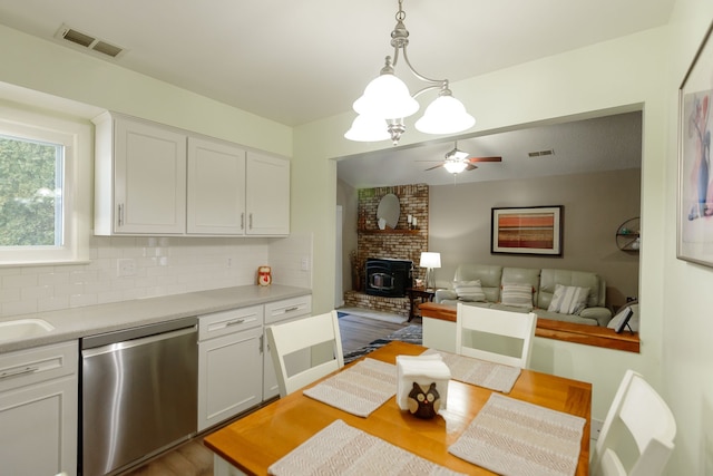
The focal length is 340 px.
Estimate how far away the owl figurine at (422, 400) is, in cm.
111.5
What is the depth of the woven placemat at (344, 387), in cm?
131.6
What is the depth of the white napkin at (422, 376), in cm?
114.5
